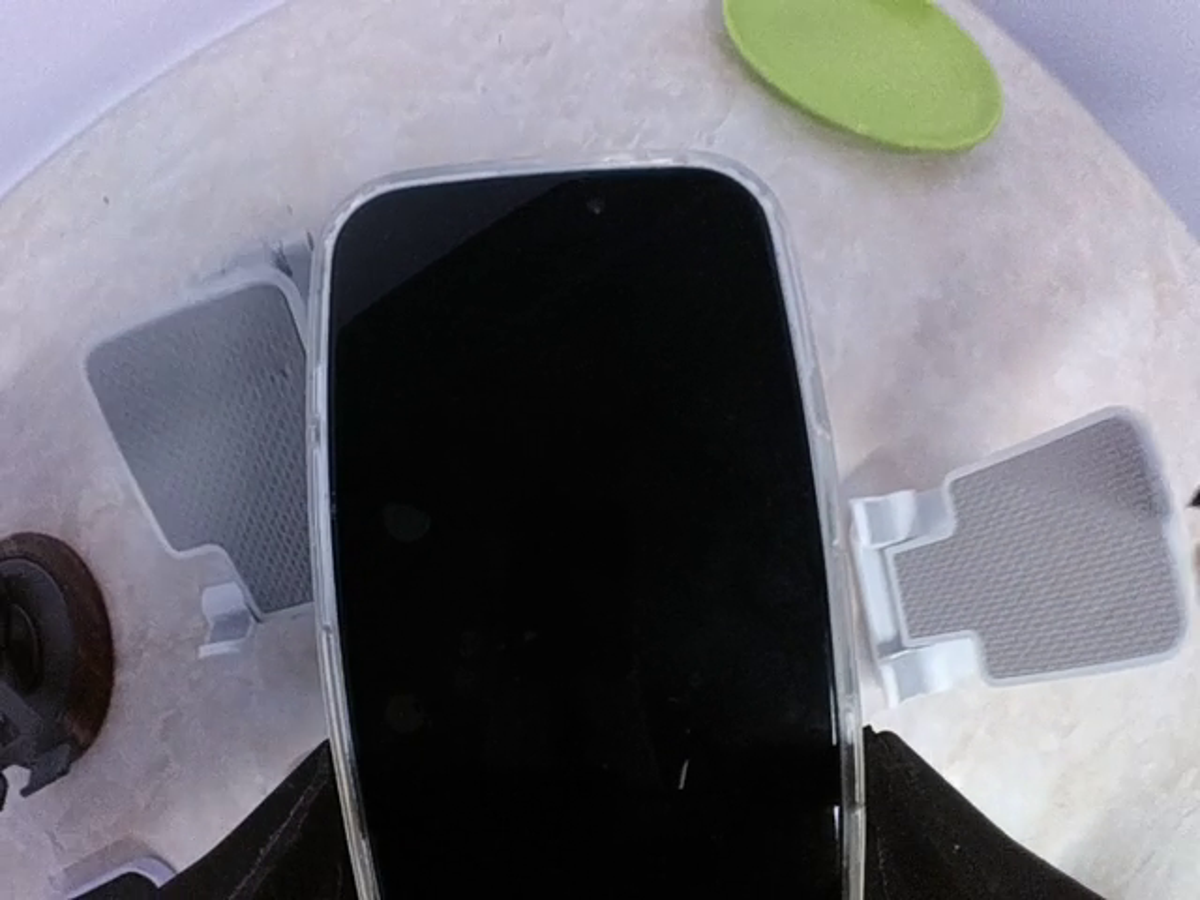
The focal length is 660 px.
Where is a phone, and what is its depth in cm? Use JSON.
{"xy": [582, 638], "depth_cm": 8.5}
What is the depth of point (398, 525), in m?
0.085
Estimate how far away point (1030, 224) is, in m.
0.260
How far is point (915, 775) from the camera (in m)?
0.076
